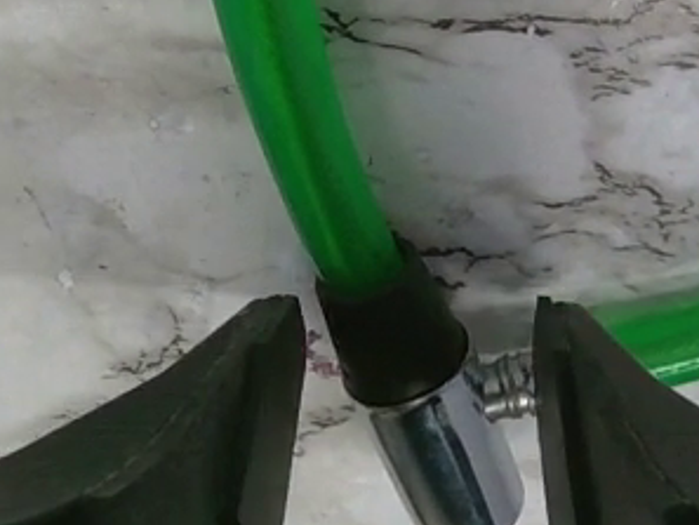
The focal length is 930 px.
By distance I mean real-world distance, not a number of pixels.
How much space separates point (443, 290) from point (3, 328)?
7.7 cm

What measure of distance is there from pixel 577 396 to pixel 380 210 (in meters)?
0.056

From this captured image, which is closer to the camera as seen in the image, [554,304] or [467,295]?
[554,304]

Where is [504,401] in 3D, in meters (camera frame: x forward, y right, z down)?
(0.158, 0.027, 0.024)

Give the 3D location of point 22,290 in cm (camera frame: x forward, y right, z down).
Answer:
(16.4, -5.5, 0.4)

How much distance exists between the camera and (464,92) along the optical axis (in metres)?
0.136

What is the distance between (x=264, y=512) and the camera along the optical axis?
124 mm

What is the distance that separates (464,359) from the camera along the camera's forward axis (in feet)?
0.492

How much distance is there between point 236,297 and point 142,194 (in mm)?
25

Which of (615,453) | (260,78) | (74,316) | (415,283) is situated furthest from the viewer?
(74,316)

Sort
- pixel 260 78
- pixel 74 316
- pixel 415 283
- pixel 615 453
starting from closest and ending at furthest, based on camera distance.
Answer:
pixel 615 453, pixel 260 78, pixel 415 283, pixel 74 316

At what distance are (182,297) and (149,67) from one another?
43mm

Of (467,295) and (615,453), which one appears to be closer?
(615,453)

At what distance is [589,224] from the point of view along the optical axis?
0.149 meters

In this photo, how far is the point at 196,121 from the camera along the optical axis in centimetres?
14.2

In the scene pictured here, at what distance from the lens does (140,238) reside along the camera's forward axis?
15.6 cm

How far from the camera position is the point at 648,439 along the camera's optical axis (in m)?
0.086

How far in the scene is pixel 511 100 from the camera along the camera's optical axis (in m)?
0.137

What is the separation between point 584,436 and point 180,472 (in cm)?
4.1

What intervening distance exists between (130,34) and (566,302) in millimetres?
78

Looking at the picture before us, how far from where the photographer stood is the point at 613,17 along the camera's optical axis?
0.128 meters

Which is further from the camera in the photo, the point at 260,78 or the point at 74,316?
the point at 74,316

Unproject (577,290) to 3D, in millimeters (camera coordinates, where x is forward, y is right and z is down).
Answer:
(158, 40, 5)
